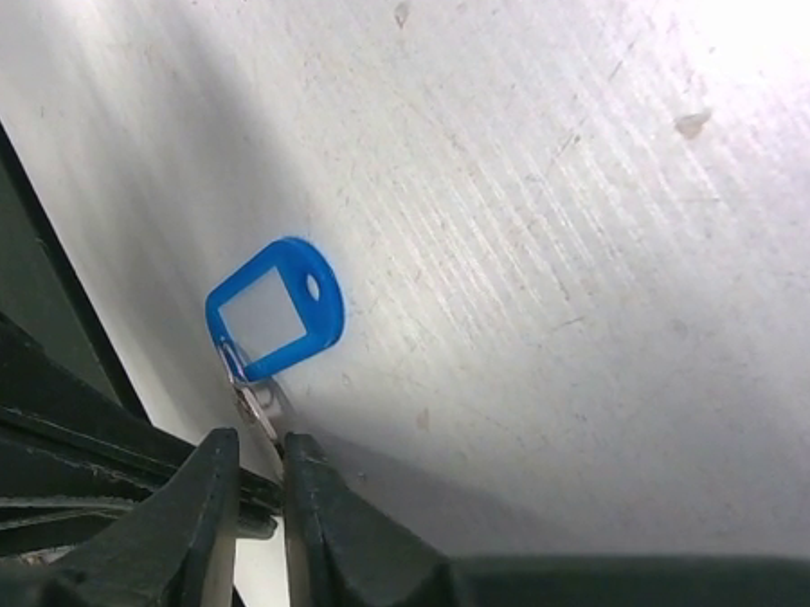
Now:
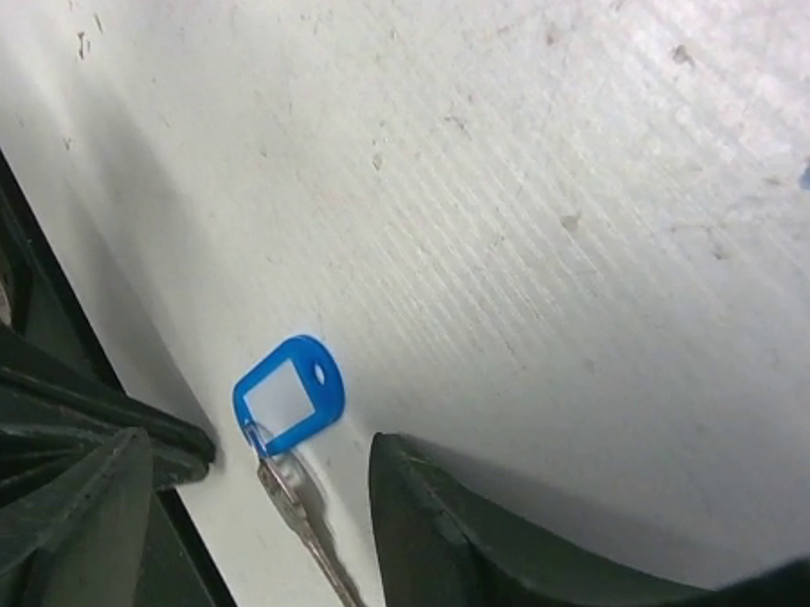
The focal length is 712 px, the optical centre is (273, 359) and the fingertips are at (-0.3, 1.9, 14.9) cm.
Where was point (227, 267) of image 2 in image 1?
[196, 145]
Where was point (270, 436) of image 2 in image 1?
[250, 360]
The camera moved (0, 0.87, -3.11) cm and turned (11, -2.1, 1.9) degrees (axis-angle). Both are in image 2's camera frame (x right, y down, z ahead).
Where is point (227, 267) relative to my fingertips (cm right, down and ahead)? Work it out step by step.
In image 1: (196, 145)
Lens distortion: small
Corrected for the turn = (196, 145) rotated by (-11, 2.1, -1.9) degrees = (220, 290)
Shift in y = 290 - 267 = 23 px
Pixels from centre = 290 - 359 = -69 px
Depth = (focal length * move down - pixels from centre * move ahead) / shift = (712 * 0.87 - (-69) * (-3.11)) / 23 = (619.44 - 214.59) / 23 = 404.85 / 23 = 17.6 cm
Right of the camera = (x - centre x) * depth / focal length = (227 - 273) * 17.6 / 712 = -1.1 cm
Down from the camera = (y - centre y) * depth / focal length = (267 - 359) * 17.6 / 712 = -2.3 cm
Offset = (right, down, depth) - fingertips = (-1.1, -2.3, 17.6) - (-0.3, 1.9, 14.9) = (-0.8, -4.2, 2.7) cm
Is that point where the fingertips would close? no
